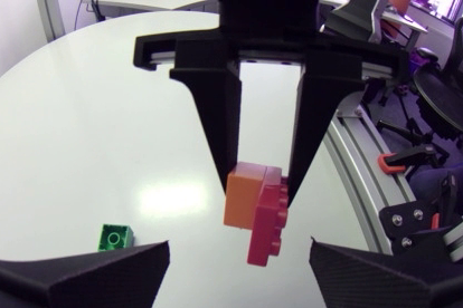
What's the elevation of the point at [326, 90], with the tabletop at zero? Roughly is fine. 194 millimeters
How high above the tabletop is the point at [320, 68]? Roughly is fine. 201 millimeters
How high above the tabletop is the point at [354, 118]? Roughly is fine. 39 millimeters
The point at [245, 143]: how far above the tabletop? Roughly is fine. 0 millimeters
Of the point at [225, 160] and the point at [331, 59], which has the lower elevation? The point at [225, 160]
